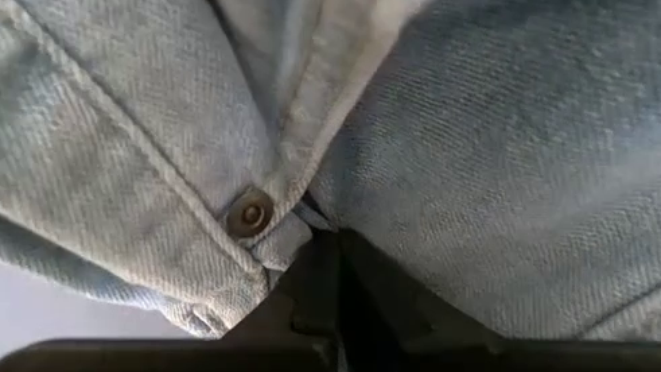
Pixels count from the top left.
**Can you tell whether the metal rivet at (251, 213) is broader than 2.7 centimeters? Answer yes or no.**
No

